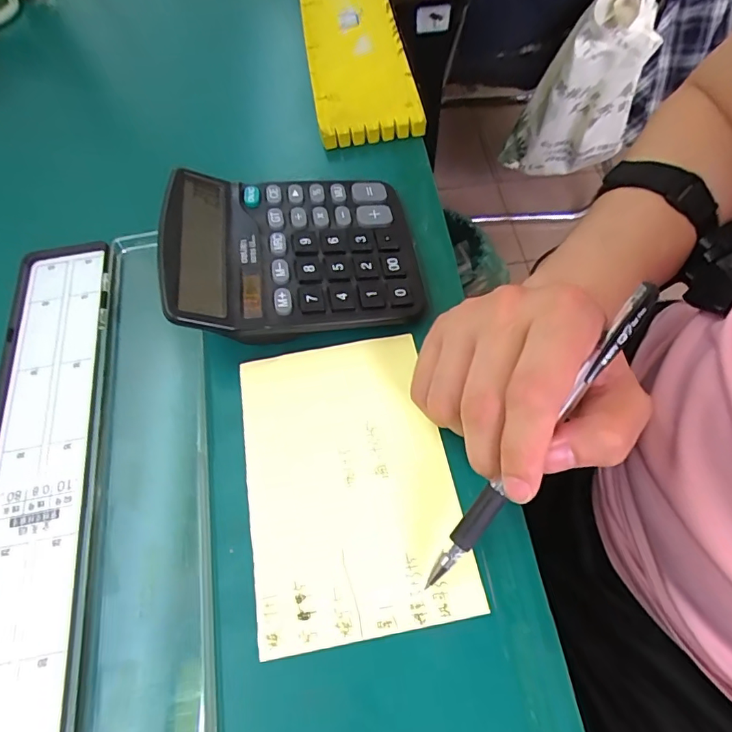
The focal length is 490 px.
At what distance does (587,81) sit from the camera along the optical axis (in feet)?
3.068

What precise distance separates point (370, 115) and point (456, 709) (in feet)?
1.223

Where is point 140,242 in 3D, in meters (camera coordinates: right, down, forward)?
(-0.150, -0.082, 0.325)

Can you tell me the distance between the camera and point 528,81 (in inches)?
41.91

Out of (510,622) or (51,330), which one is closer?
(510,622)

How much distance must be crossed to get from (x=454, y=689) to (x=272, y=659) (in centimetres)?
7.8

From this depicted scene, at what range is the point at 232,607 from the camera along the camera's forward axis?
22.0cm

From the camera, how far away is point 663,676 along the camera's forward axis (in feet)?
1.076

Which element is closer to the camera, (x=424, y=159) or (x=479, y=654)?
(x=479, y=654)

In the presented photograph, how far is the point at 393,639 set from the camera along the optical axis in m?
0.211

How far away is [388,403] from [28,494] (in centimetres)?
18.9

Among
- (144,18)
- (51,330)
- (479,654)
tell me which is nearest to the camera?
(479,654)

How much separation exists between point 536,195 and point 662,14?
54.3 cm

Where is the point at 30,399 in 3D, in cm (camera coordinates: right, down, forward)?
(-18.7, 1.9, 27.1)

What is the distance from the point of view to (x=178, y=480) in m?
0.248

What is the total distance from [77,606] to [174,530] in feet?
0.165

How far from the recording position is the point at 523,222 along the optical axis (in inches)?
52.00

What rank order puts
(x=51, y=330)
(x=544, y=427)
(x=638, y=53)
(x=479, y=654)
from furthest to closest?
1. (x=638, y=53)
2. (x=51, y=330)
3. (x=479, y=654)
4. (x=544, y=427)

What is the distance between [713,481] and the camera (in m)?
0.259

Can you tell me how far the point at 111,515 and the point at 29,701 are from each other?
0.252 ft

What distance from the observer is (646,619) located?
342mm

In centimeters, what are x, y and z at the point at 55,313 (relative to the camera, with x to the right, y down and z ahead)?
(-19.1, -3.2, 30.0)

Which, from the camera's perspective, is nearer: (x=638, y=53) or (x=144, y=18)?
(x=144, y=18)
